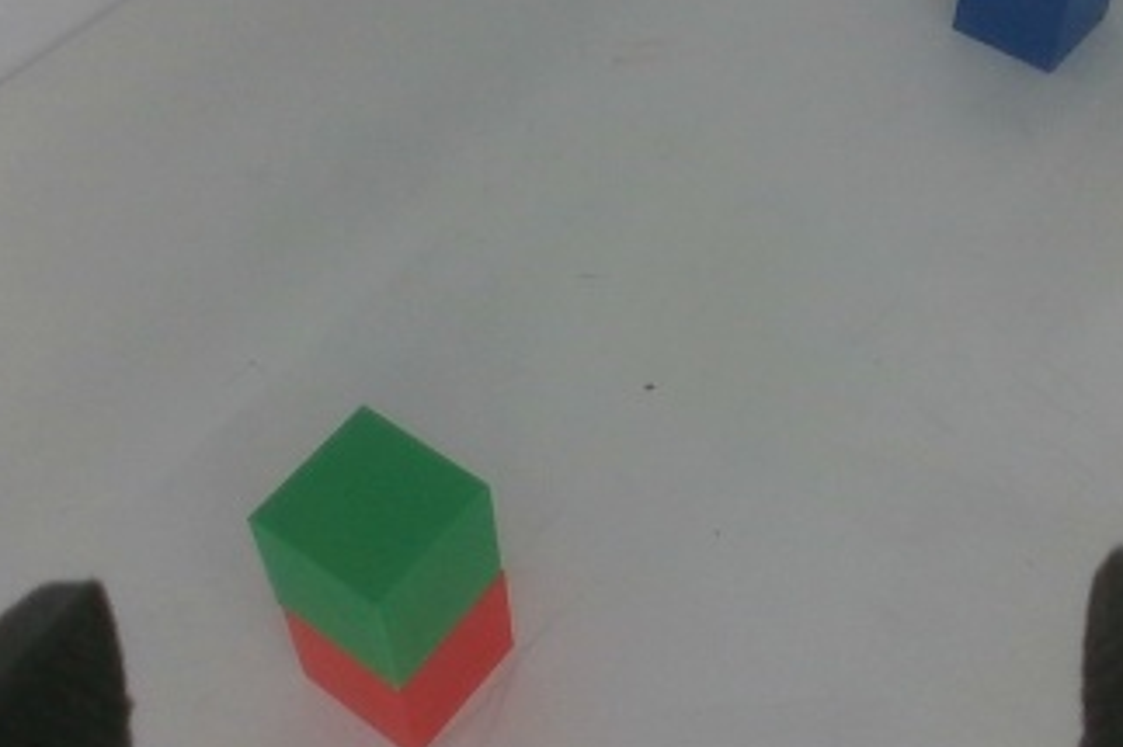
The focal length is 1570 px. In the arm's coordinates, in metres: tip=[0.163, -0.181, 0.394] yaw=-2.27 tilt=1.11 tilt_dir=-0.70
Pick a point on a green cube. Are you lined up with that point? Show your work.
Green cube: pixel (377, 526)
Where the gripper would land if it went straight down: below the image
Gap right in the image: about -0.064 m
Gap up in the image: about 0.189 m
Image right, in the arm's axes = (cos(yaw), sin(yaw)) = (cos(-2.27), sin(-2.27)) = (-0.644, -0.765)
Image up, in the arm's axes = (-sin(yaw), cos(yaw)) = (0.765, -0.644)
Move = gap right * image right + gap up * image up = -0.064 * (-0.644, -0.765) + 0.189 * (0.765, -0.644) = (0.186, -0.073) m
Target = tip + move = (0.163, -0.181) + (0.186, -0.073) = (0.349, -0.254) m
Length of the move = sqrt(0.186^2 + (-0.073)^2) = 0.200 m
Lined up (within 0.02 m)? 0.200 >= 0.02, so no
